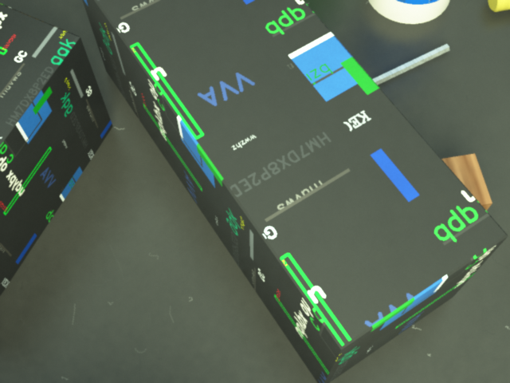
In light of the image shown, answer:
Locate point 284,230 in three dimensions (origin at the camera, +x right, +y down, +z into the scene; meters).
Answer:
(0.010, 0.013, 0.235)

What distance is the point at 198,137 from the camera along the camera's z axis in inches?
9.86

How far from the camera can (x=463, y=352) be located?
0.292 m

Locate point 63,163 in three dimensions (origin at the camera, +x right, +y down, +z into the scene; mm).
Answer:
(-84, -12, 305)

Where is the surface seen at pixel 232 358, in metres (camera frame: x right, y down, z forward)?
(-0.010, 0.070, 0.290)

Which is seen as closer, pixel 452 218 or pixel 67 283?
pixel 452 218

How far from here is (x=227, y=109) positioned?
0.838 feet

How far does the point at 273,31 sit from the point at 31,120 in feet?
0.327

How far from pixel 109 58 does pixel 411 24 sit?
15.8 centimetres

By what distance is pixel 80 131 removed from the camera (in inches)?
12.09

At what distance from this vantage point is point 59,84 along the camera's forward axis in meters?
0.274

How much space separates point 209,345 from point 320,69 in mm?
124

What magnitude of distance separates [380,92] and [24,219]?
15.6cm

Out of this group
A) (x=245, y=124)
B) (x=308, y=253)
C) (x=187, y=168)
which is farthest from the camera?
(x=187, y=168)

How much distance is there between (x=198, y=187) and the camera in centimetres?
29.1

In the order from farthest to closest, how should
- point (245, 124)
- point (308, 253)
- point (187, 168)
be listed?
point (187, 168), point (245, 124), point (308, 253)

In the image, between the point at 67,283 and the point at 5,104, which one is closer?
the point at 5,104

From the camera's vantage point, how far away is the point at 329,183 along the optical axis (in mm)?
243

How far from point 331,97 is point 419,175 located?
0.144ft

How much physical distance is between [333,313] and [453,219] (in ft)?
0.177

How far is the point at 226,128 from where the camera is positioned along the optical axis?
0.252 m

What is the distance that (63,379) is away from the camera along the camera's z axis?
28.7cm
